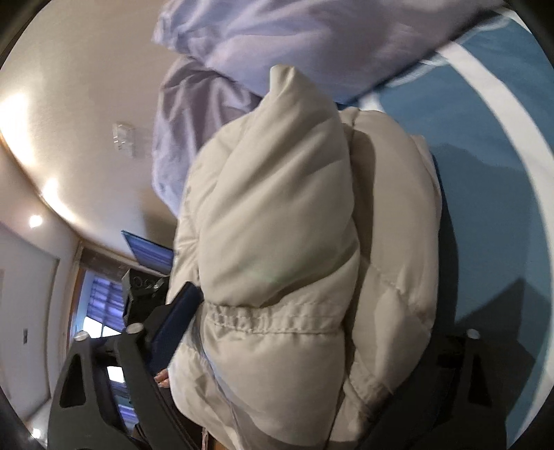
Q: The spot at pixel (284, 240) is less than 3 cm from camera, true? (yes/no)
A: No.
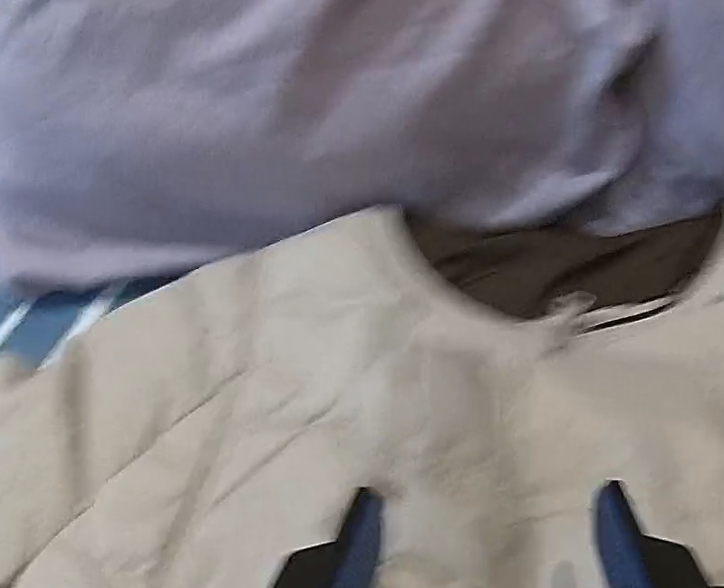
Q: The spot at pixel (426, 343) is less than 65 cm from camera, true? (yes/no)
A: Yes.
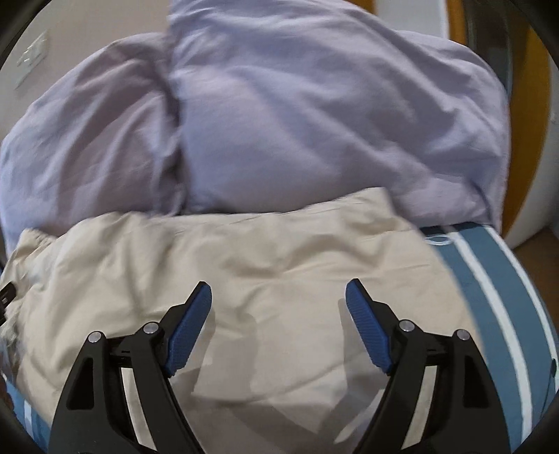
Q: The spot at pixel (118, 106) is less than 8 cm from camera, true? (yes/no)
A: No.
